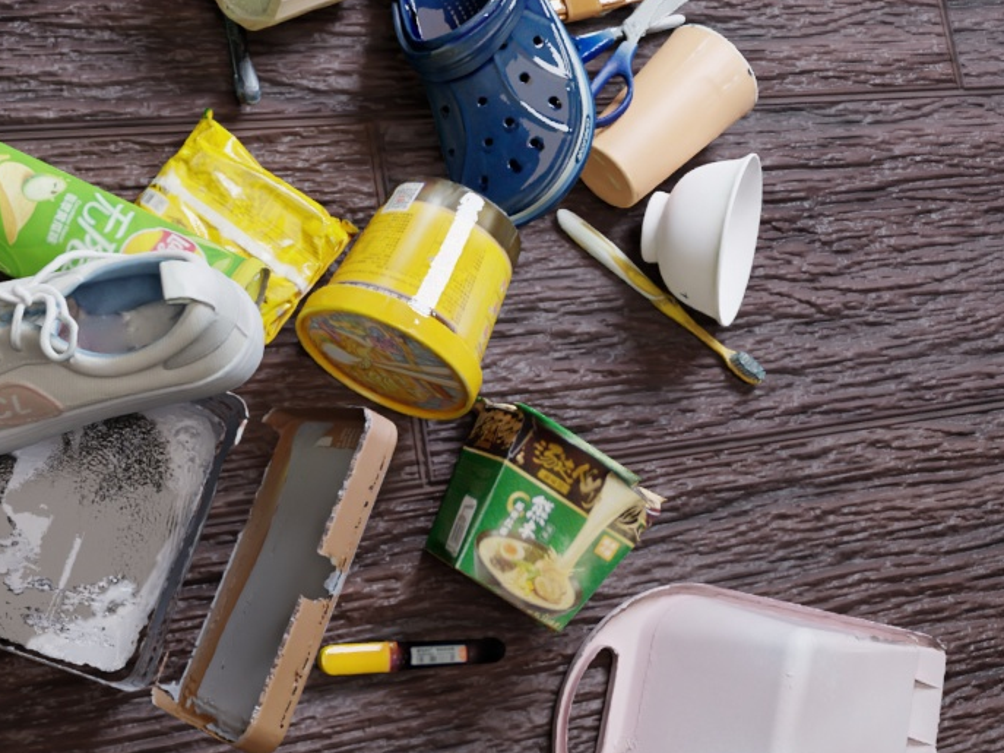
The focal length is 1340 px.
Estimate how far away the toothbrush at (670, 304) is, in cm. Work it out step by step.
Opposite edges: (556, 211), (762, 381)
Real span across the line of sight ≈ 18.7 cm
Apparent span = sqrt((762 - 556)^2 + (381 - 211)^2) = 267 px
Distance from the camera = focal length * real span / apparent span = 1340 * 18.7 / 267 = 93.9 cm
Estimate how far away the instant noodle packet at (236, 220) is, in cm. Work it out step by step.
Opposite edges: (164, 164), (314, 284)
Real span across the line of sight ≈ 12.0 cm
Apparent span = sqrt((314 - 164)^2 + (284 - 164)^2) = 192 px
Distance from the camera = focal length * real span / apparent span = 1340 * 12.0 / 192 = 83.8 cm
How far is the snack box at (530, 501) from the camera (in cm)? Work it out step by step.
Opposite edges: (467, 434), (637, 544)
Real span across the line of sight ≈ 12.5 cm
Apparent span = sqrt((637 - 467)^2 + (544 - 434)^2) = 202 px
Distance from the camera = focal length * real span / apparent span = 1340 * 12.5 / 202 = 82.9 cm
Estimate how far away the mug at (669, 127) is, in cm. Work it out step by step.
Opposite edges: (591, 191), (735, 47)
Real span across the line of sight ≈ 14.3 cm
Apparent span = sqrt((735 - 591)^2 + (191 - 47)^2) = 204 px
Distance from the camera = focal length * real span / apparent span = 1340 * 14.3 / 204 = 93.9 cm
